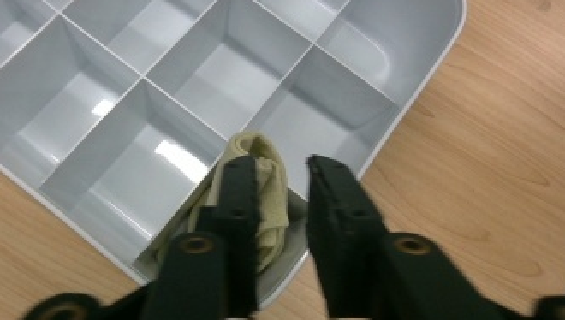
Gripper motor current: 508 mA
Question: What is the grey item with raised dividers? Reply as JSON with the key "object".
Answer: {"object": "compartment tray"}

Question: How much distance separates the camera from the surface at (x=91, y=175)?
Answer: I'd say 8.6in.

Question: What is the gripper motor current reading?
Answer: 508 mA

Question: Tell me how far it is between the crumpled yellowish cloth at (x=273, y=201) and the surface at (x=91, y=175).
Answer: About 4.9in.

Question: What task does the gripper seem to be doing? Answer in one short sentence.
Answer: It seems to be placing a folded cloth into, or picking it out of, a compartment of a grey tray.

Question: what is distance of the surface at (x=504, y=94) to the camera
Answer: 11.9in or so.

Question: Please identify which of the surface at (x=391, y=165) and the crumpled yellowish cloth at (x=273, y=201) is nearest the camera.
Answer: The crumpled yellowish cloth at (x=273, y=201), by the look of it.

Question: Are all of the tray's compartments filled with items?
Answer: No, most are empty.

